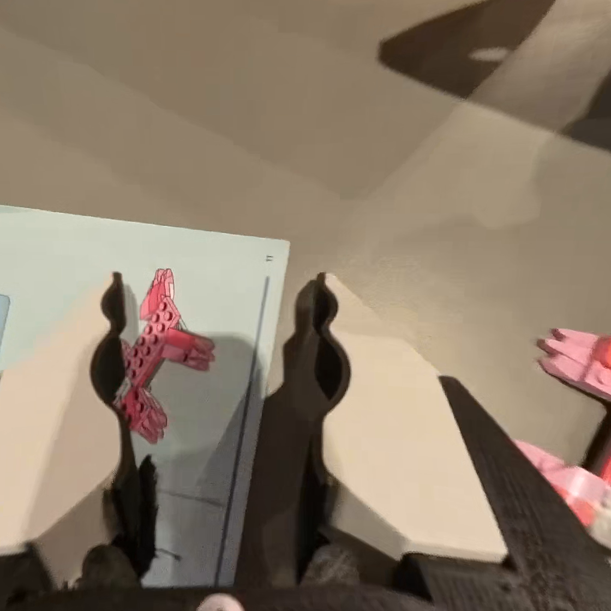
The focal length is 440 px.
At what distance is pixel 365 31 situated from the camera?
181mm

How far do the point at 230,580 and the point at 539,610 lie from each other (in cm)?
11.3

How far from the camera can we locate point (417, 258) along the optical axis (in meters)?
0.17

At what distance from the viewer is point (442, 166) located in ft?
0.57

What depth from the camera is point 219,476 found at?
0.15 metres

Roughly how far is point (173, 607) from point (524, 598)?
0.04 meters

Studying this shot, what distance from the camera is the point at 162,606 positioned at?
48 mm

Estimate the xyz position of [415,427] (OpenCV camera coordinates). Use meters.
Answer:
(0.019, 0.023, 0.085)

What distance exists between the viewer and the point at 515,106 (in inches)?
7.00

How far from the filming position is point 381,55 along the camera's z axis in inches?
7.06

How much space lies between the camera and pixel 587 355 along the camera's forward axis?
0.511 ft

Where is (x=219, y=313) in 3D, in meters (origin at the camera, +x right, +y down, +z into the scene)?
(-0.034, 0.003, 0.158)

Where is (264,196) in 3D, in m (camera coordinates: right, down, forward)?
(-0.018, -0.041, 0.167)

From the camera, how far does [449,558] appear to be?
64 mm
